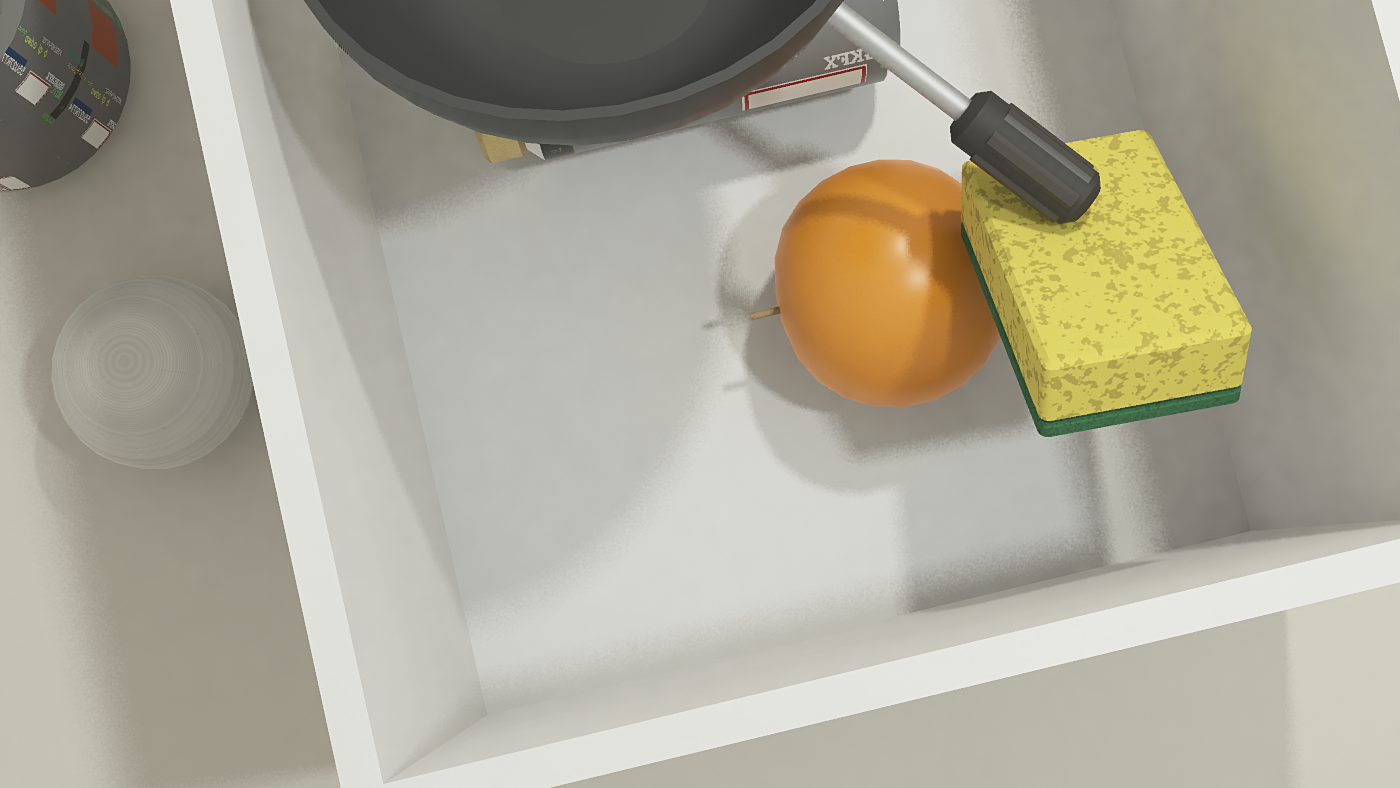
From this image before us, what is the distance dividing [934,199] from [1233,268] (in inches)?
4.11

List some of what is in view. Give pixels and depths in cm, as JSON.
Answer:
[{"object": "ball", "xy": [152, 372], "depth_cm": 60.9}]

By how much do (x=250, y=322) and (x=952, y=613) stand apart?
251mm

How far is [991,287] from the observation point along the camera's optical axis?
566 millimetres

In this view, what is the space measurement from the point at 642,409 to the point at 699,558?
0.057 m

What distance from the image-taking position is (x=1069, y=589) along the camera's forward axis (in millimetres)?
571

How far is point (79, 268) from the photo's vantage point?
679mm

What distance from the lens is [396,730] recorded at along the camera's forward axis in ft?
1.568

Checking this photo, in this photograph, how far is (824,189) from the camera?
61.5 centimetres

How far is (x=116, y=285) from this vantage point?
62.8cm

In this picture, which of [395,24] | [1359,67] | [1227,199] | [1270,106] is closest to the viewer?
[1359,67]

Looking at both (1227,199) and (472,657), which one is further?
(472,657)

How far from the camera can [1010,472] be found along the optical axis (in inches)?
26.31

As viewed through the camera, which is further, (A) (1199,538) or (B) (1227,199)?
(A) (1199,538)

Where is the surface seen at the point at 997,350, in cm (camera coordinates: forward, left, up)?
(67.2, -10.7, 1.6)

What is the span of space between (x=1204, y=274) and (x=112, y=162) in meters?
0.392

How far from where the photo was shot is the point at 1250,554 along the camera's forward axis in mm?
529

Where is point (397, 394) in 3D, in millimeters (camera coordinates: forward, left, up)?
(625, 102, 0)
